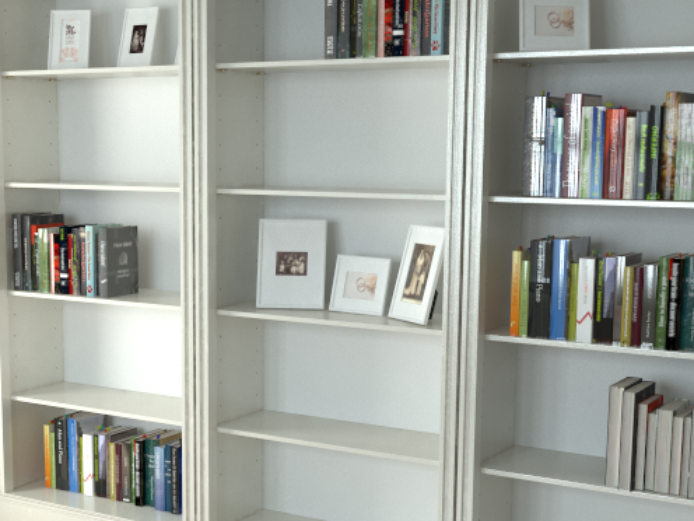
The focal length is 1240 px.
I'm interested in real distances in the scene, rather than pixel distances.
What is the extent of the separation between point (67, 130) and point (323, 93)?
117 cm

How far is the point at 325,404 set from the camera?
4.39m

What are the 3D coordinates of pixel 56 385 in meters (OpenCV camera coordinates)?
(-1.16, 0.50, 4.89)

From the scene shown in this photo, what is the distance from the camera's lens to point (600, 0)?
3.81 metres

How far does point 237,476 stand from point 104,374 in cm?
82

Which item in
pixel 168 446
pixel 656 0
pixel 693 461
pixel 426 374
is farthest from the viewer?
pixel 168 446

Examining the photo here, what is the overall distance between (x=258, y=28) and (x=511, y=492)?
1800mm

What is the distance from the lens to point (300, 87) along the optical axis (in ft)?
14.2

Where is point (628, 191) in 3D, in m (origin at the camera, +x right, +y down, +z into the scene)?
(0.78, -0.19, 3.52)

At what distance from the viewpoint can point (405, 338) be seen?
13.8 ft

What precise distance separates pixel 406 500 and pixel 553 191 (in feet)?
4.17

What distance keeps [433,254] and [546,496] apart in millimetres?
870

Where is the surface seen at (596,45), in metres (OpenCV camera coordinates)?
(0.75, -0.64, 3.83)

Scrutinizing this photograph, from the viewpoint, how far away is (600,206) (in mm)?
3858

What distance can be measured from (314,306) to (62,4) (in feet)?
5.41

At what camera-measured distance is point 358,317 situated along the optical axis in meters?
4.05

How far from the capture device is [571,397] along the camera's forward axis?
3.95 m

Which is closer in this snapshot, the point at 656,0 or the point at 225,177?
the point at 656,0

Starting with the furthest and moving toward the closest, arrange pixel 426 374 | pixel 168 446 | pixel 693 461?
1. pixel 168 446
2. pixel 426 374
3. pixel 693 461

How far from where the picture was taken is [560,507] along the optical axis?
3.99 metres

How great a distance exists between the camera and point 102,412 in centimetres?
447

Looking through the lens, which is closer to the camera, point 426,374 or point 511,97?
point 511,97

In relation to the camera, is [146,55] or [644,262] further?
[146,55]
